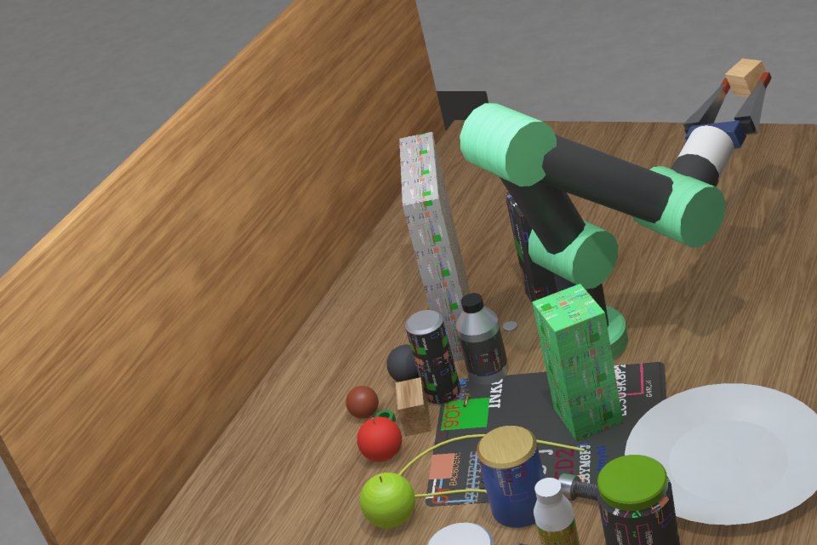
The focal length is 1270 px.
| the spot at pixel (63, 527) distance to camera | 1.60 m |
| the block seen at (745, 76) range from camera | 1.79 m |
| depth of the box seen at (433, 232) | 1.74 m |
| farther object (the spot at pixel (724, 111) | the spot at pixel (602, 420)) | the spot at pixel (724, 111) |
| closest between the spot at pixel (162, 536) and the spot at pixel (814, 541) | the spot at pixel (814, 541) |
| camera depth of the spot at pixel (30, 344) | 1.52 m |
